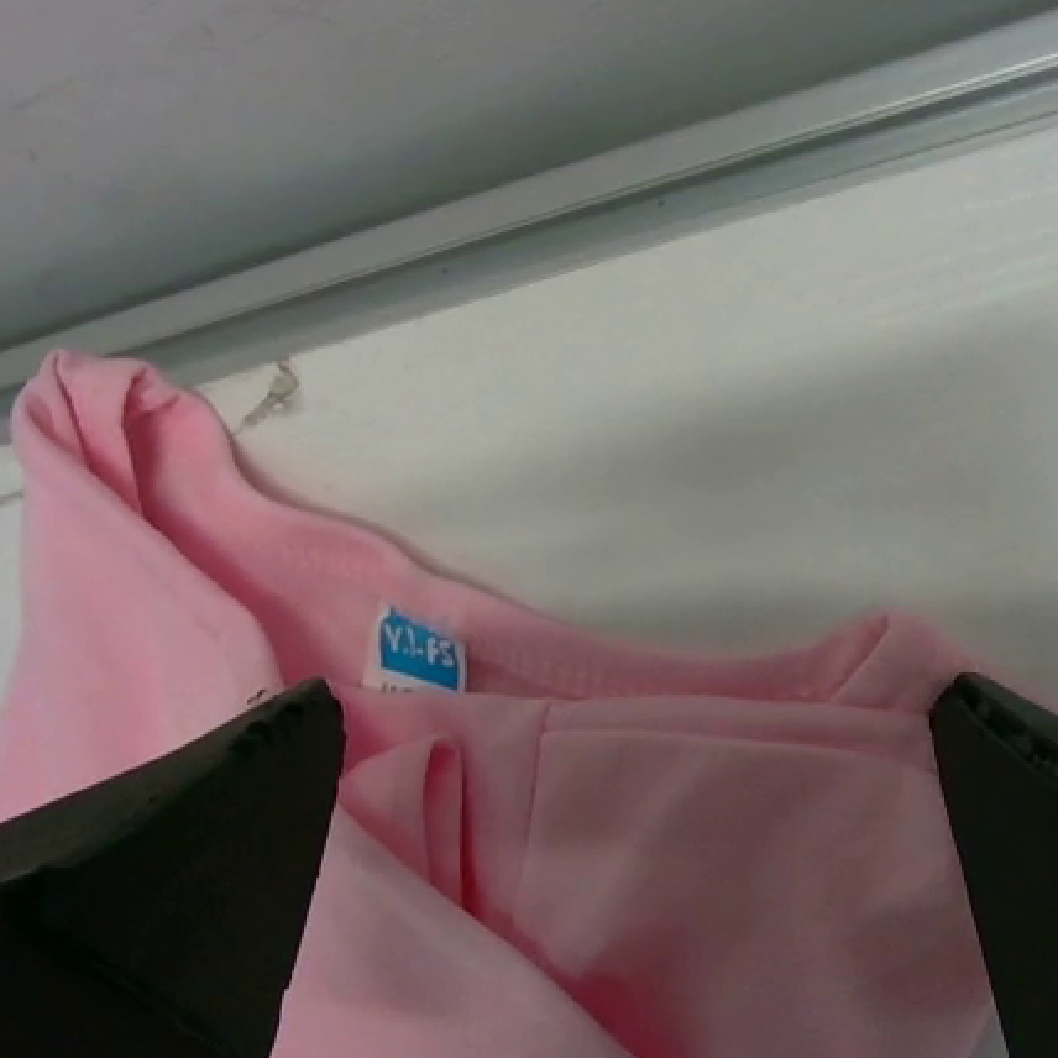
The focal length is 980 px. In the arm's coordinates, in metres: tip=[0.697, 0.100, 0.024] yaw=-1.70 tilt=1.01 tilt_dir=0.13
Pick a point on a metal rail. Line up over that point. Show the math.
Metal rail: at (658, 159)
Where the gripper would land: (681, 696)
Offset right in the image ≈ -0.009 m
Offset up in the image ≈ 0.108 m
Image right, in the arm's axes = (cos(yaw), sin(yaw)) = (cos(-1.70), sin(-1.70)) = (-0.129, -0.992)
Image up, in the arm's axes = (-sin(yaw), cos(yaw)) = (0.992, -0.129)
Move = offset right * image right + offset up * image up = -0.009 * (-0.129, -0.992) + 0.108 * (0.992, -0.129) = (0.108, -0.005) m
Target = tip + move = (0.697, 0.100) + (0.108, -0.005) = (0.805, 0.095) m
Distance to move = sqrt(0.108^2 + (-0.005)^2) = 0.108 m
Lined up to begin with (within 0.02 m)? 0.108 >= 0.02, so no
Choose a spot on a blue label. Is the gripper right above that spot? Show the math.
Blue label: at (421, 648)
Where the gripper would land: (681, 696)
Offset right in the image ≈ -0.052 m
Offset up in the image ≈ 0.009 m
Image right, in the arm's axes = (cos(yaw), sin(yaw)) = (cos(-1.70), sin(-1.70)) = (-0.129, -0.992)
Image up, in the arm's axes = (-sin(yaw), cos(yaw)) = (0.992, -0.129)
Move = offset right * image right + offset up * image up = -0.052 * (-0.129, -0.992) + 0.009 * (0.992, -0.129) = (0.016, 0.050) m
Target = tip + move = (0.697, 0.100) + (0.016, 0.050) = (0.713, 0.150) m
Distance to move = sqrt(0.016^2 + 0.050^2) = 0.052 m
Lined up (within 0.02 m)? 0.052 >= 0.02, so no
